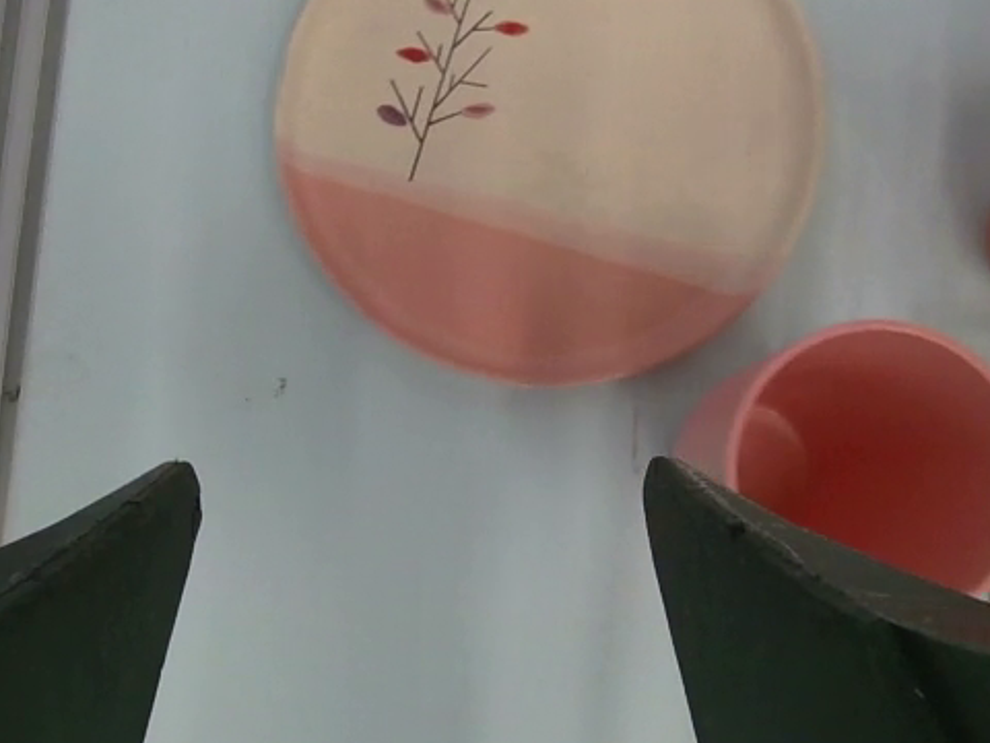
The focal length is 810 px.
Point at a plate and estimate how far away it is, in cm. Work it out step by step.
Position in the image: (551, 114)
Edges: (277, 134), (821, 134)
Size in pixels = 821 − 277 = 544 px
Physical size ≈ 21.0 cm
Distance = focal length × physical size / size in pixels = 810 × 21.0 / 544 = 31.3 cm
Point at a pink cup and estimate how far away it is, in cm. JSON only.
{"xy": [871, 434], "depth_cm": 26.2}
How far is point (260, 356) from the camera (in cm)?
31.9
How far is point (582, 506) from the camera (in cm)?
30.9
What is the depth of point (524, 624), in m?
0.307
